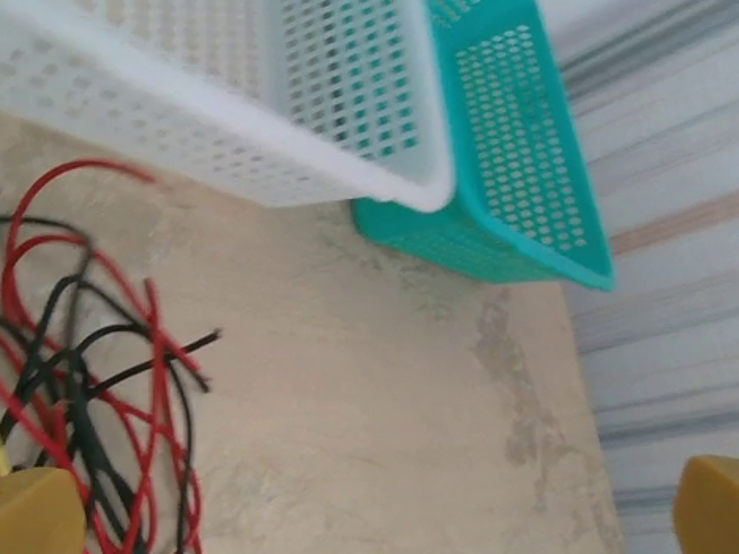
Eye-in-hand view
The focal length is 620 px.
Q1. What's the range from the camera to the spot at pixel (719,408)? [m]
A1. 0.672 m

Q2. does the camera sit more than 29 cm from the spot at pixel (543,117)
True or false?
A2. True

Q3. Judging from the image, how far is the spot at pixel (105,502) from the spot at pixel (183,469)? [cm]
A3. 4.2 cm

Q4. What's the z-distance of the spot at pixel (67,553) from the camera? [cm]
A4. 9.1 cm

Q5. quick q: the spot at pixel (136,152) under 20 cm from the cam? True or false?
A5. False

